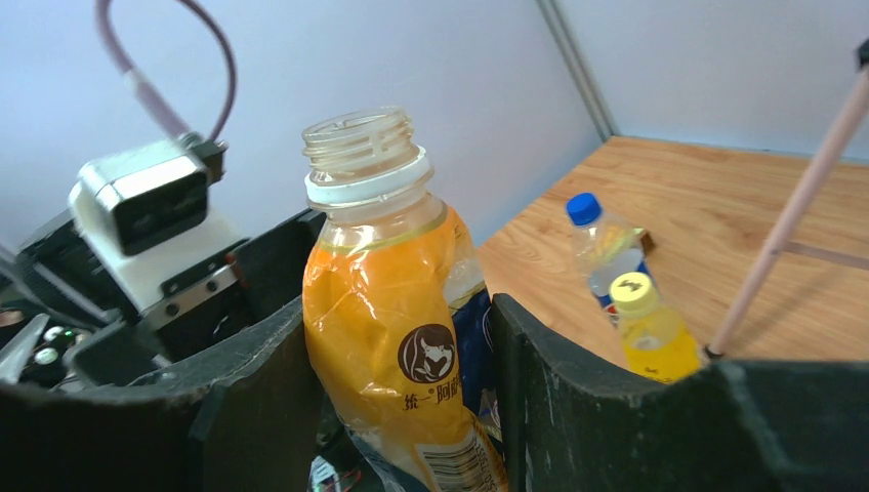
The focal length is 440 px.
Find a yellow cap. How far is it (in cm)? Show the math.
Location: (631, 291)
Opposite edges: (623, 274), (643, 313)
Size in pixels = √((643 - 623)² + (313 - 274)²) = 44 px
Real size ≈ 3.1 cm
Distance from the camera = focal length · real size / size in pixels = 440 · 3.1 / 44 = 31.0 cm
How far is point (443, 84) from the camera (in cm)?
83.9
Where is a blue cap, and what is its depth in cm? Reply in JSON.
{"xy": [583, 207], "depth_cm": 40.6}
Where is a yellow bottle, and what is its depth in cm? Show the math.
Location: (659, 343)
Opposite edges: (621, 336), (682, 318)
Size in pixels = √((682 - 621)² + (336 - 318)²) = 64 px
Real size ≈ 4.8 cm
Distance from the camera = focal length · real size / size in pixels = 440 · 4.8 / 64 = 33.0 cm
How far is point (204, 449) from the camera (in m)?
0.06
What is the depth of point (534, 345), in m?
0.09
